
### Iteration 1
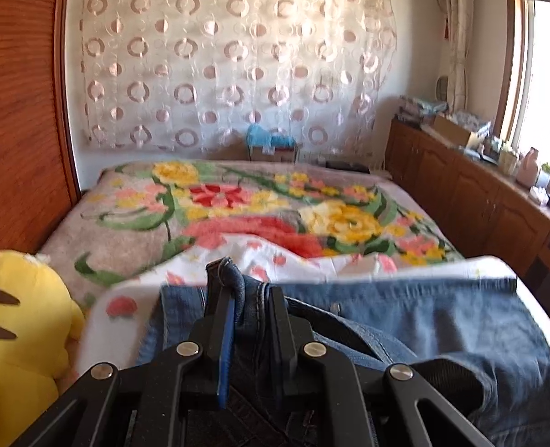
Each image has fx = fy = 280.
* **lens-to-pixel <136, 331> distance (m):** 0.229
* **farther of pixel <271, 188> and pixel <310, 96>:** pixel <310, 96>
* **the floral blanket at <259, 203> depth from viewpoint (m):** 1.014

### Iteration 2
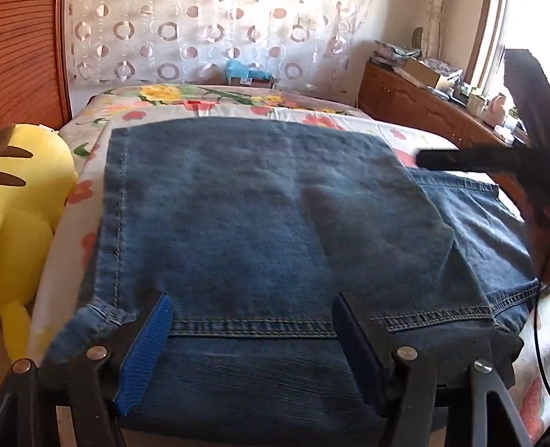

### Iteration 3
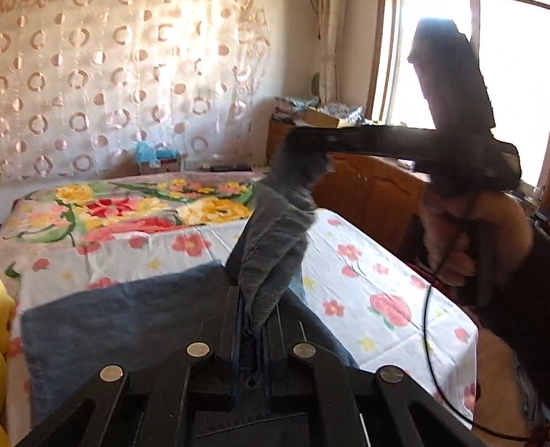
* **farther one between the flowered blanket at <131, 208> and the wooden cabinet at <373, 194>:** wooden cabinet

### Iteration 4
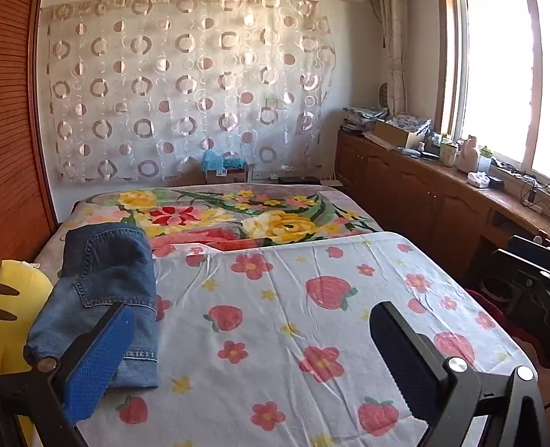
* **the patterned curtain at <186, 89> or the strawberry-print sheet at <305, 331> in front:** strawberry-print sheet
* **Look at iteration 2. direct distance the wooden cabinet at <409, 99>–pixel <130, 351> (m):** 2.034
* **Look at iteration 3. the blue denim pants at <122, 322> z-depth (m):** 0.257
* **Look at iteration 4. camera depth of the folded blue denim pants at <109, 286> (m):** 0.292
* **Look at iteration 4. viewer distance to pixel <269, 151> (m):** 2.151
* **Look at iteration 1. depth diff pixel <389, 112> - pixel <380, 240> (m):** 1.027
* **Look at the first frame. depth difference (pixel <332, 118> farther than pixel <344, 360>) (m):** 1.817
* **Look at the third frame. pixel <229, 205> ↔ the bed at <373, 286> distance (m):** 0.904
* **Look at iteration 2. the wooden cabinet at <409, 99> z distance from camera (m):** 1.632
